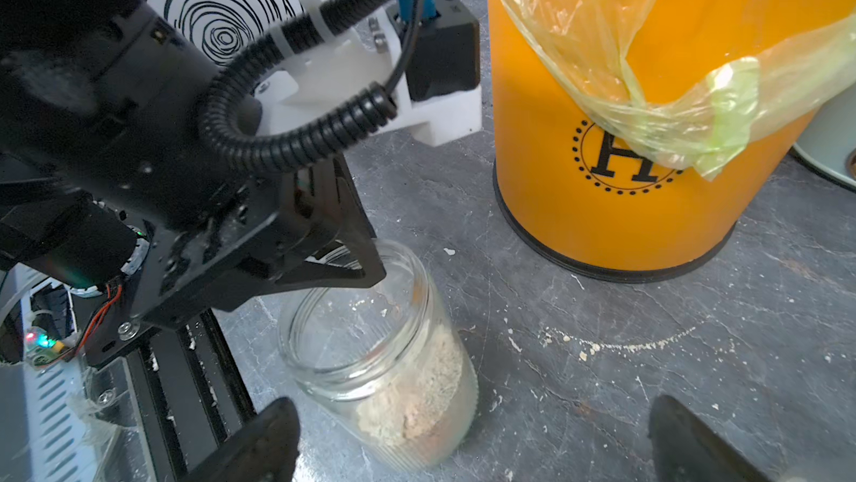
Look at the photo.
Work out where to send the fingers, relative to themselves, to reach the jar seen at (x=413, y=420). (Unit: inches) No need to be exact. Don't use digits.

Left by one inch, down by four inches and forward by two inches.

